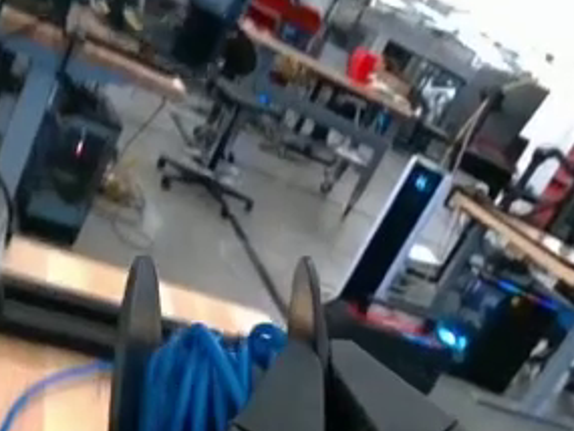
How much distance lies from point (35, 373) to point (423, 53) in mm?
5205

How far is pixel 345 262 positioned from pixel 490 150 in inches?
42.44

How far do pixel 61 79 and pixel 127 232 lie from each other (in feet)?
3.63

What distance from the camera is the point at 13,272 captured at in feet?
1.89

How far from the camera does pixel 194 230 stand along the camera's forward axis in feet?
10.98

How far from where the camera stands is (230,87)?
380.0 cm

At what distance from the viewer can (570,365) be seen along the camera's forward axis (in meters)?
3.26

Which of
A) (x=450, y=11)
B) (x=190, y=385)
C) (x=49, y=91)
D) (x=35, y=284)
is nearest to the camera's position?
(x=190, y=385)

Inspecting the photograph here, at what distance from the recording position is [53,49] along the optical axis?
186.6 centimetres

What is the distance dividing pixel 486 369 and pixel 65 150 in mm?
2266

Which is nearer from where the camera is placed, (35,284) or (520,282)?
(35,284)

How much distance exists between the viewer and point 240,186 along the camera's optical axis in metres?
4.26

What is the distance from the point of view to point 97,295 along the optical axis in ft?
2.07

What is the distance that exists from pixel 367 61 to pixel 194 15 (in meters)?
5.01

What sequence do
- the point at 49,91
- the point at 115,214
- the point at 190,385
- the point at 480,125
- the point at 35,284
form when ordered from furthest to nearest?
the point at 480,125 > the point at 115,214 > the point at 49,91 > the point at 35,284 > the point at 190,385

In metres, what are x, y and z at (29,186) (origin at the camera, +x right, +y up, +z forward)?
(-0.989, 0.111, 2.443)

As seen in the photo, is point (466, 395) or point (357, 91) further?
point (357, 91)

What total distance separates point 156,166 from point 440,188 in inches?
80.68

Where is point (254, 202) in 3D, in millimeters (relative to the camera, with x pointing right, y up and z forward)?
(-218, 81, 4239)

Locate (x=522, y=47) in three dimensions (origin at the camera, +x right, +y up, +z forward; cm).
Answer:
(182.8, 130.6, 525.0)

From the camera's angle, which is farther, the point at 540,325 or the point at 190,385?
the point at 540,325

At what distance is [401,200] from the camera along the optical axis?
239.9cm

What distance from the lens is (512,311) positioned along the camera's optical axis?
10.457 ft
